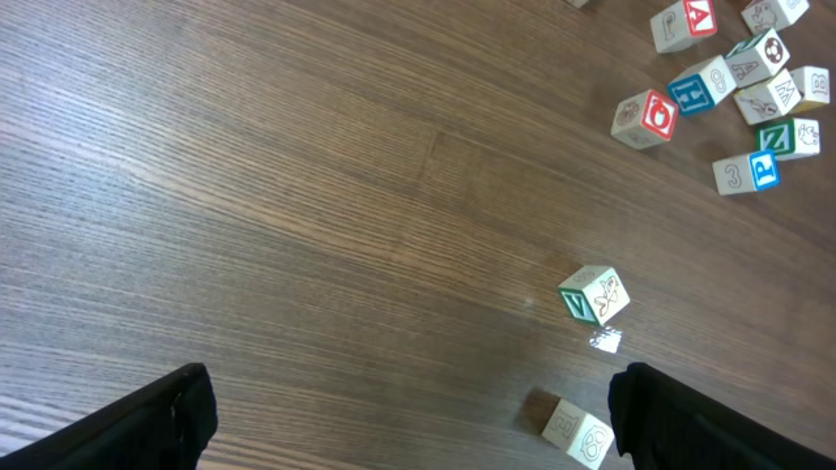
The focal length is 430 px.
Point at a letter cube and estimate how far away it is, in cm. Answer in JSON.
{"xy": [648, 111], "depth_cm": 30.4}
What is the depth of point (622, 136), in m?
0.327
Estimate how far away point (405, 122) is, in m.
0.283
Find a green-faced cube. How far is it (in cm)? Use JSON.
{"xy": [788, 137], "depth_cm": 35.6}
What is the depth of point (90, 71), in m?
0.230
